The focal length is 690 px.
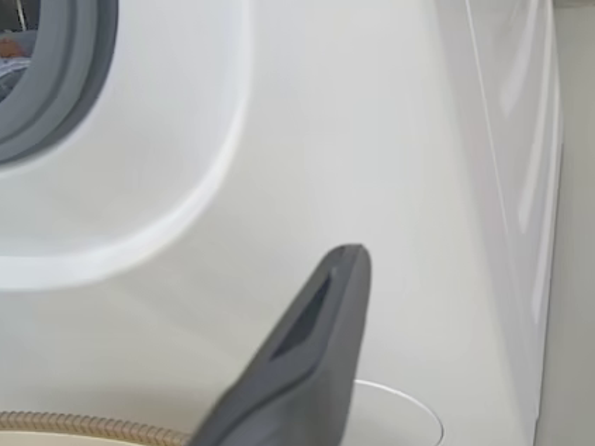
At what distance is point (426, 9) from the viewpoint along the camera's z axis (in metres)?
0.246

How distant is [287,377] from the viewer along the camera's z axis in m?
0.075

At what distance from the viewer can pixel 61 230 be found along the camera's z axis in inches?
17.61

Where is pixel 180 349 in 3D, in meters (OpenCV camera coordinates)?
(-0.069, 0.079, 0.475)

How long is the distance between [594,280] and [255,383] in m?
0.566

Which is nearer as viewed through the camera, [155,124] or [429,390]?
[155,124]

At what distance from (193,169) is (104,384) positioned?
241mm

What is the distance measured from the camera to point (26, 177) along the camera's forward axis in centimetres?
42.7

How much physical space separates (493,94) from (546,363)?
0.978 ft

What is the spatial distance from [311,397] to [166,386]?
0.463 meters

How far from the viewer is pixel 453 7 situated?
0.261m

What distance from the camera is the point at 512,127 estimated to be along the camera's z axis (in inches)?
15.11

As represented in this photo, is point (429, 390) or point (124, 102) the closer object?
point (124, 102)

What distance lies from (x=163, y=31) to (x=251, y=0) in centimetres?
6.3

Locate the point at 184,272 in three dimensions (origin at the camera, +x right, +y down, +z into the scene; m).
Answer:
(-0.058, 0.026, 0.409)

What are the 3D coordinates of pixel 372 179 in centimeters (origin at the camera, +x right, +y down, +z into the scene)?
(3.4, -1.9, 31.5)

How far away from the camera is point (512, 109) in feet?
1.261

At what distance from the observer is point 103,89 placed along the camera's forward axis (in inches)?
14.14

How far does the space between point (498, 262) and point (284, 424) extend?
0.297 metres

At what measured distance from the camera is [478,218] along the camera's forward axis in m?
0.316
